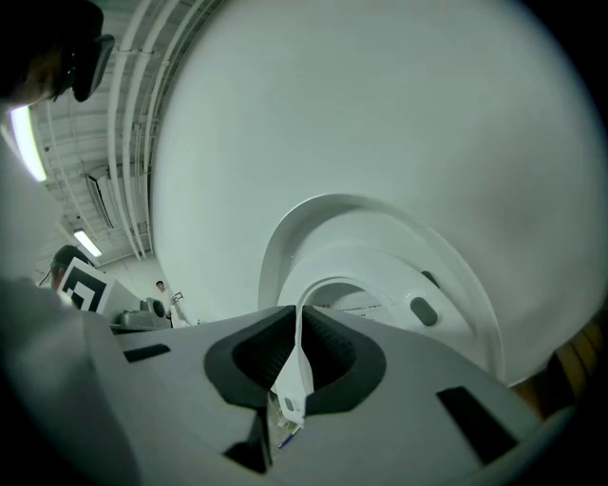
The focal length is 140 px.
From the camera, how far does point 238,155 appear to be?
307 millimetres

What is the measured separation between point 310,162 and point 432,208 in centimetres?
20.0

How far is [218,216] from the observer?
1.270 ft

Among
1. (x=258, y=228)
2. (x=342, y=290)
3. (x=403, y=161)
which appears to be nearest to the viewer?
(x=403, y=161)

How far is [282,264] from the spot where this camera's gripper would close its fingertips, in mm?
189

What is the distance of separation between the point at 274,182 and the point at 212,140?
30.0cm

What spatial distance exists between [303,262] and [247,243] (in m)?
0.161

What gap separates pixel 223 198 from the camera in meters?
0.361

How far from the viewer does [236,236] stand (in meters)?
0.360

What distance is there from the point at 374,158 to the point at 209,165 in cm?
45.1

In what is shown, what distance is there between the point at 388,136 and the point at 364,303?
0.862 feet

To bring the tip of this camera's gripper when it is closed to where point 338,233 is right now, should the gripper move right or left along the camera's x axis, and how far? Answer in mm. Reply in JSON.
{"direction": "right", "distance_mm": 70}

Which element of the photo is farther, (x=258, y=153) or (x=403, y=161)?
(x=258, y=153)

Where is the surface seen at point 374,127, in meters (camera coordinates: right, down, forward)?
(0.111, -0.168, 0.167)

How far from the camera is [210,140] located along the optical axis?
1.159 ft

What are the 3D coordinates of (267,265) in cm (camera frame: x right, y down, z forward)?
(-6.8, 5.1, 28.8)

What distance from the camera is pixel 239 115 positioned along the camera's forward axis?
0.281 metres

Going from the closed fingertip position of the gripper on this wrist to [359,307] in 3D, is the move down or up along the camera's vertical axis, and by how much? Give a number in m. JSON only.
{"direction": "down", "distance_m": 0.061}

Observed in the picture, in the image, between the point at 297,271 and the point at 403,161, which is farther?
the point at 297,271

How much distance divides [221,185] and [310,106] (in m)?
0.295

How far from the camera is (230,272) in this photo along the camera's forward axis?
0.399 metres

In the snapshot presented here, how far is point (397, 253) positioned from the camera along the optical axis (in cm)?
18.4

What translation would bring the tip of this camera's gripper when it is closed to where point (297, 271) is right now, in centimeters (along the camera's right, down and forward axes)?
(0.2, 0.8, 16.7)

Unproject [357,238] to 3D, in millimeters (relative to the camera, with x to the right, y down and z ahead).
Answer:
(89, -3, 215)

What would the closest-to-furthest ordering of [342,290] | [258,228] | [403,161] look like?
[403,161], [342,290], [258,228]

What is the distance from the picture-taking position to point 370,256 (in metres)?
0.200

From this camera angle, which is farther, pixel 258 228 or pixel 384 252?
pixel 258 228
